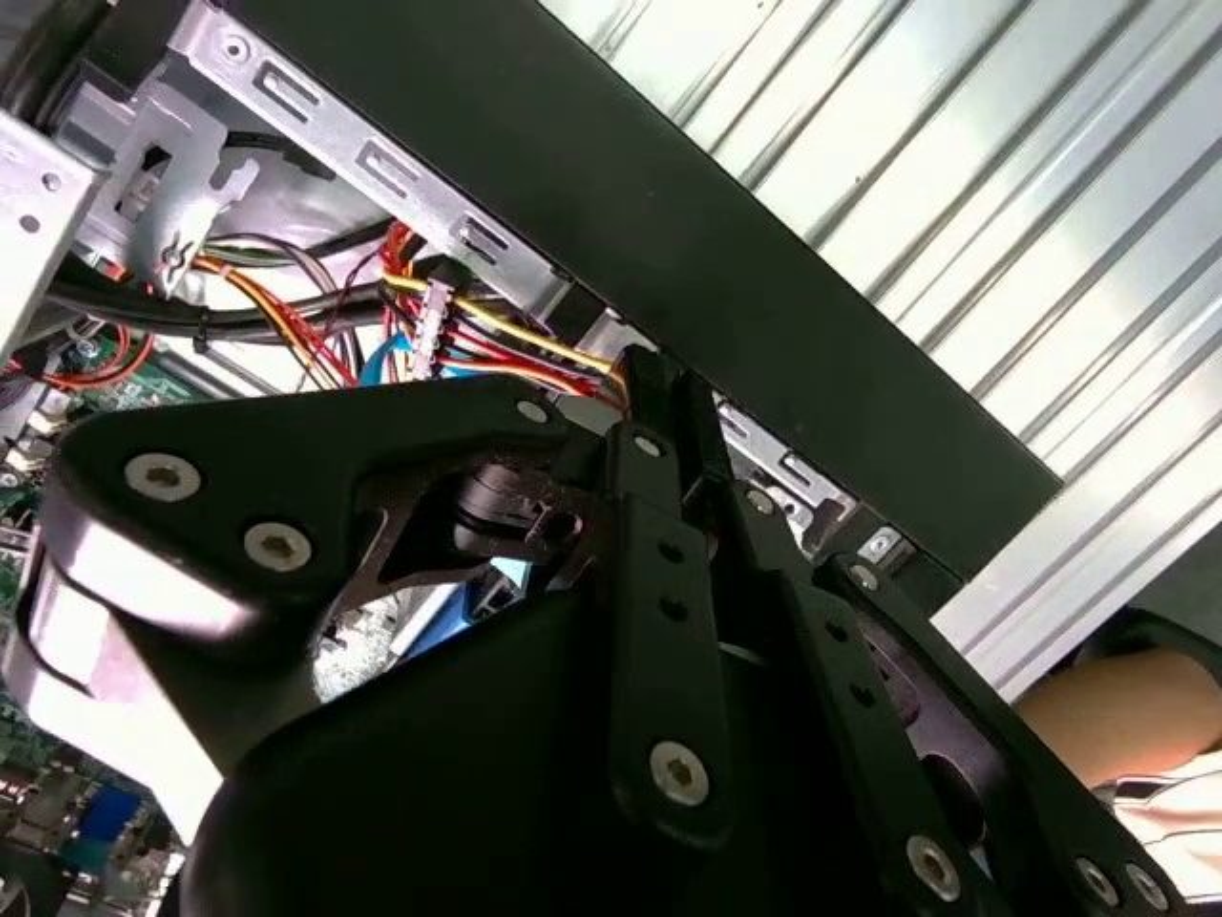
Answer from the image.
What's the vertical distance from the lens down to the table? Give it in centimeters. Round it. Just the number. 33
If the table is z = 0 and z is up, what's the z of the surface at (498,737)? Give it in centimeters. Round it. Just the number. 28
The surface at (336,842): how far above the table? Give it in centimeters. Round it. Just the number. 29
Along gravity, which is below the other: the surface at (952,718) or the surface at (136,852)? surface at (136,852)
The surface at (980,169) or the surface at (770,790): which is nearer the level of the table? surface at (980,169)
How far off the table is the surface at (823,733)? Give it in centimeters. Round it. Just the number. 28
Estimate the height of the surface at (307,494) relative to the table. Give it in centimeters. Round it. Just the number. 26
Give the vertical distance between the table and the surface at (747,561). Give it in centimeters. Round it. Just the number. 24
